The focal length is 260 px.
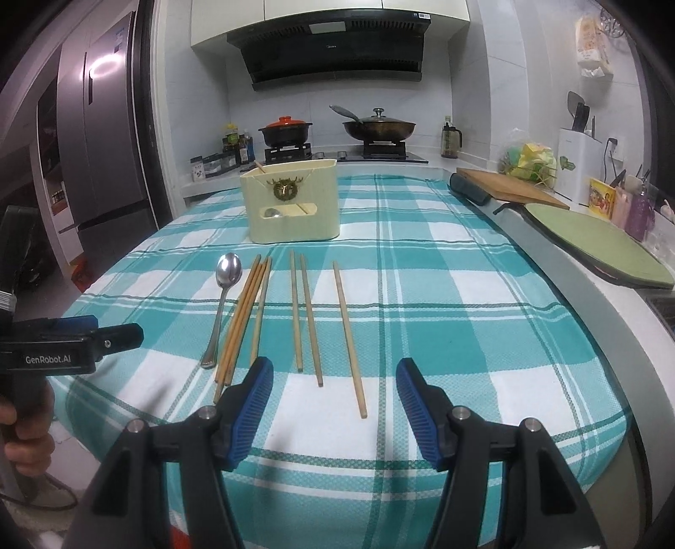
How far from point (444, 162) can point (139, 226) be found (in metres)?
1.404

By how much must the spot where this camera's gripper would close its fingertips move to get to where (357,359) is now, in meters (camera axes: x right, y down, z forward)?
(0.020, 0.022, 0.092)

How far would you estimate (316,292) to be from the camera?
12.28 inches

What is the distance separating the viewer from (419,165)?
0.793 m

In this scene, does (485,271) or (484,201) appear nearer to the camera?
(485,271)

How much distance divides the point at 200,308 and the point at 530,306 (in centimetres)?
41.3

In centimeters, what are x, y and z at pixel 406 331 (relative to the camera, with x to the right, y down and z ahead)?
(7.2, 3.8, 24.6)

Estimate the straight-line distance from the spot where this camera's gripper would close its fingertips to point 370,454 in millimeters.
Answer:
76

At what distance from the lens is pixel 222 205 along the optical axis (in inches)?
28.29

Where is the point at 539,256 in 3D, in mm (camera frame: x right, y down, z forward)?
(310, -53, 296)

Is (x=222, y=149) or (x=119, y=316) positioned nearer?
(x=119, y=316)

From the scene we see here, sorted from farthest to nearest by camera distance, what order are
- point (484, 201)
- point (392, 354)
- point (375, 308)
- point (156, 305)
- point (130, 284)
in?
point (484, 201) → point (130, 284) → point (156, 305) → point (375, 308) → point (392, 354)

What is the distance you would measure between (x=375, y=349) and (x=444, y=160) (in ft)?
3.538

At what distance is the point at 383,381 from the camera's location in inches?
7.83

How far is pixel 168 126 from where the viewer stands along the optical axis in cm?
71.3

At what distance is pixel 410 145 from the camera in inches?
47.88

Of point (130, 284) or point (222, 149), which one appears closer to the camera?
point (130, 284)

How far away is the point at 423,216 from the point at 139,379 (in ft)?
1.819

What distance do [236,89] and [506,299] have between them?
161.6 cm

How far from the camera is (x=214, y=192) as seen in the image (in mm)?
901

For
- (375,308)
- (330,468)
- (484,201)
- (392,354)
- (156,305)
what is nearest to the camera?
(330,468)

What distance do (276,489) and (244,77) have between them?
168.7 cm

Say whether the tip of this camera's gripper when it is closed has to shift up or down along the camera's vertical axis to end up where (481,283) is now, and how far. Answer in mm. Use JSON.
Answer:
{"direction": "up", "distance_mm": 48}

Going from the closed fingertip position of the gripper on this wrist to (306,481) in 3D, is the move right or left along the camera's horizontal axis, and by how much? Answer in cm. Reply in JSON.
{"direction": "left", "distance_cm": 1.8}

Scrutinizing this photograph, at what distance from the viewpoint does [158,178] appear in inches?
31.24

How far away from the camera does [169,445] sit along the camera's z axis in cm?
6.1

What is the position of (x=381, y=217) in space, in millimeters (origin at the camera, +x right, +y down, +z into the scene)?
(97, -151, 505)
